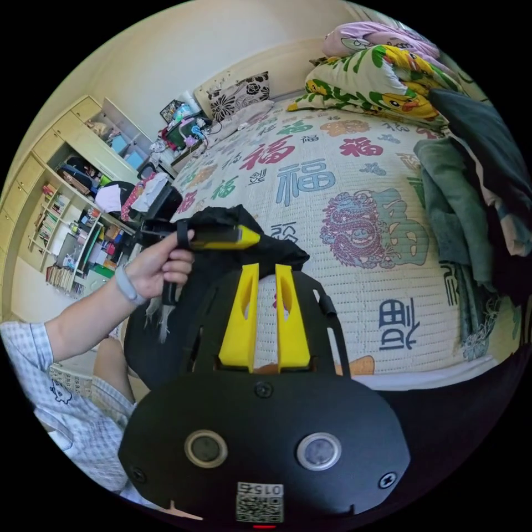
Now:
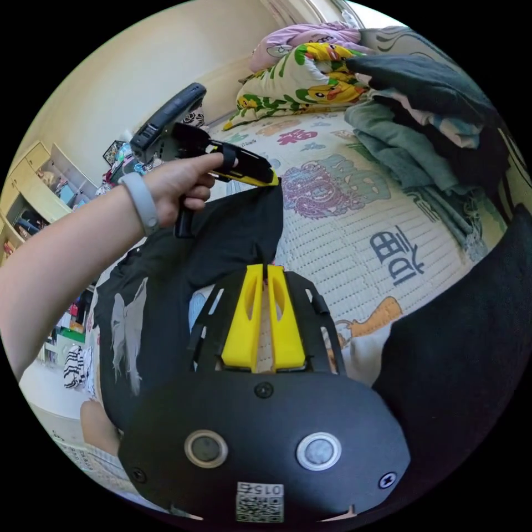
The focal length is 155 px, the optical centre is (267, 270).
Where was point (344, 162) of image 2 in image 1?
[398, 202]
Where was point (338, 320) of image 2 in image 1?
hidden
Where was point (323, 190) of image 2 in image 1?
[364, 233]
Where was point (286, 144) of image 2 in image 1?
[347, 156]
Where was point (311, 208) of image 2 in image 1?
[346, 251]
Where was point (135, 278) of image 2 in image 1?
hidden
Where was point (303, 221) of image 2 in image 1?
[333, 262]
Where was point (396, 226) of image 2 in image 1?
[411, 298]
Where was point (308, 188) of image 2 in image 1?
[351, 225]
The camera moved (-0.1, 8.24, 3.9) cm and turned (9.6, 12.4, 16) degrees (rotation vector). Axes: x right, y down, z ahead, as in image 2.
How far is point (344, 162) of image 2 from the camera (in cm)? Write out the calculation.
Same point in image 1: (398, 202)
Lens distortion: too large to triangulate
Depth ~ 26.6 cm
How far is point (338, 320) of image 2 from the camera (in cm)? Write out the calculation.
Same point in image 1: hidden, so can't triangulate
Depth ~ 15.5 cm
